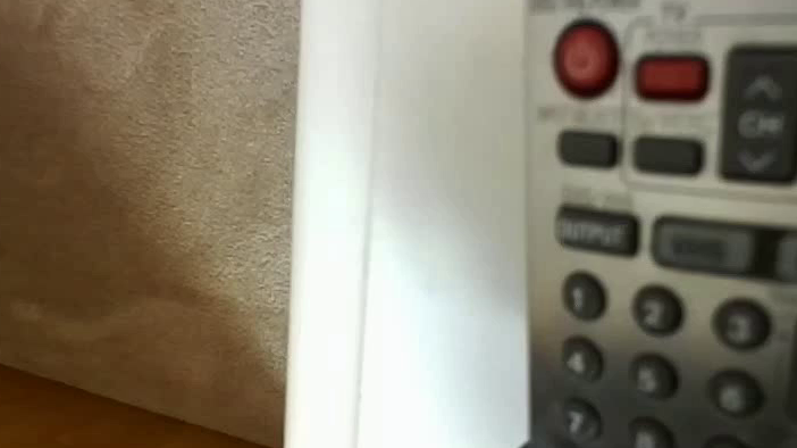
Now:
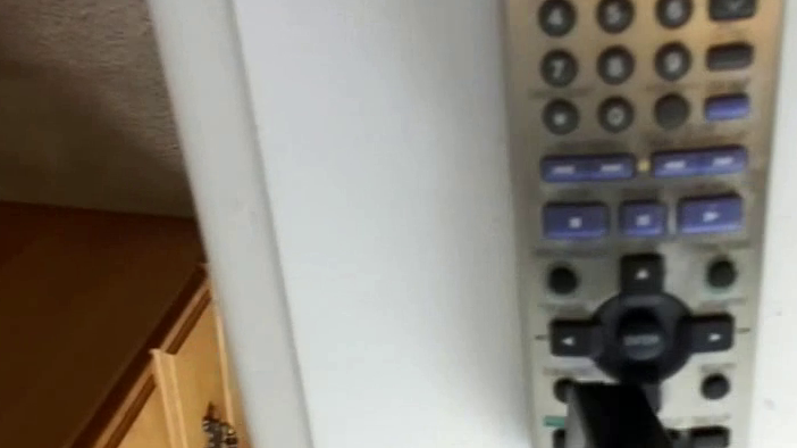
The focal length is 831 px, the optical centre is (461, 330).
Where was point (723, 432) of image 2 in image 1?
out of view
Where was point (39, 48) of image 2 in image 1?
[216, 282]
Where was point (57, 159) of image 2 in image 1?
[201, 381]
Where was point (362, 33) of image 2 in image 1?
[488, 321]
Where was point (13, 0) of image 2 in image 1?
[207, 240]
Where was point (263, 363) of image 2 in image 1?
out of view
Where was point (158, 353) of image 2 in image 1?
out of view
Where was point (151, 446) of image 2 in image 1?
out of view
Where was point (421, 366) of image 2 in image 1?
out of view
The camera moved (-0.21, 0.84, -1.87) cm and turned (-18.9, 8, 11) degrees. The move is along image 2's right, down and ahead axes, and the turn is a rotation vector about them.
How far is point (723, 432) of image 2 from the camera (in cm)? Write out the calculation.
In image 1: out of view, so can't triangulate
Depth by eye ≈ 18.1 cm
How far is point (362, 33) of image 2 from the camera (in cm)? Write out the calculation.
In image 1: (488, 321)
Lens distortion: small
With the camera's turn undone = (488, 321) rotated by (18.9, -8, -11) degrees = (339, 42)
Parallax in x = 339 - 362 = -23 px
Pixels from centre = 339 - 461 = -122 px
Depth = (focal length * move right - pixels from centre * move ahead) / parallax = (831 * (-0.21) - (-122) * (-1.87)) / (-23) = (-174.51 - 228.14) / (-23) = -402.65 / (-23) = 17.5 cm
